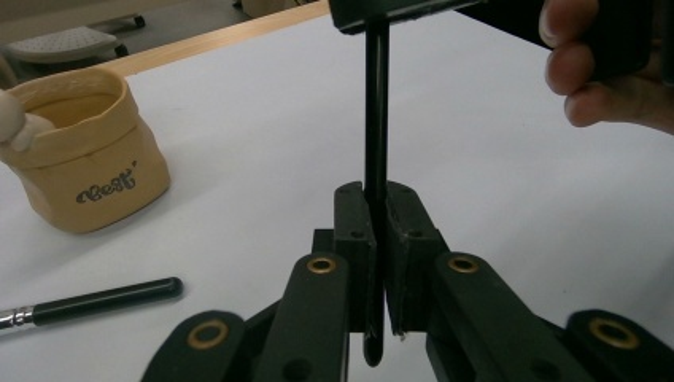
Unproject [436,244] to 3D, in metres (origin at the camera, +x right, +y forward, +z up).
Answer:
(0.020, 0.070, -0.011)

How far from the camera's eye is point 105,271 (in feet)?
0.69

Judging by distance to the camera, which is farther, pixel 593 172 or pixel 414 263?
pixel 593 172

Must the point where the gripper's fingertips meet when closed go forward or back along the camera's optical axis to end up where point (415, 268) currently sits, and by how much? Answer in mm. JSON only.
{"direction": "back", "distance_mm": 42}

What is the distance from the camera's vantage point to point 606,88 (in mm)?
143

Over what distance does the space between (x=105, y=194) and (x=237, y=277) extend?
98 mm

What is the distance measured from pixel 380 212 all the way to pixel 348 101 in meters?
0.26

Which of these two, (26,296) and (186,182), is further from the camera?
(186,182)

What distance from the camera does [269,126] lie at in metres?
0.30

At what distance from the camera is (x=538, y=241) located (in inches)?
8.73

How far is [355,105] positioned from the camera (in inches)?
12.74

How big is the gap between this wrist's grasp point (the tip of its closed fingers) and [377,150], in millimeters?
36

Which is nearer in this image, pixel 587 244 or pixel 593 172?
pixel 587 244

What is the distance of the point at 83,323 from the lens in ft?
0.62

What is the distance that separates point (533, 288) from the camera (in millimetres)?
201

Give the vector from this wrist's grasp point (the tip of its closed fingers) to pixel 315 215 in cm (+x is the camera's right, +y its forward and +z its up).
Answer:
(-2.5, 12.5, -1.0)

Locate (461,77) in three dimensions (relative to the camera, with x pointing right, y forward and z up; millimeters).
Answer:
(127, 354, 117)

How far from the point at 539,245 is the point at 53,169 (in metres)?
0.29

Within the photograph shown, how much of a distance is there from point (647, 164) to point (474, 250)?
6.73 inches

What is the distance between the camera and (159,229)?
232mm

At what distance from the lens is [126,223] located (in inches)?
9.27

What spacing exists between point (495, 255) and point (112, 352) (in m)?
0.23

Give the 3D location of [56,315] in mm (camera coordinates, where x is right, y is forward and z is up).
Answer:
(-152, 184, -67)

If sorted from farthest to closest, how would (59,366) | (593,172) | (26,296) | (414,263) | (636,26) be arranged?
(593,172), (26,296), (59,366), (636,26), (414,263)

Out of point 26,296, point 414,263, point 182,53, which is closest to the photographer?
point 414,263

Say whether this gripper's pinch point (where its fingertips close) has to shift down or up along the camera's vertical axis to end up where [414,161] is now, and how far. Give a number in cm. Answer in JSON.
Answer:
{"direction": "up", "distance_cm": 3.0}

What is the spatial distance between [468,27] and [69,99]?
0.43 meters
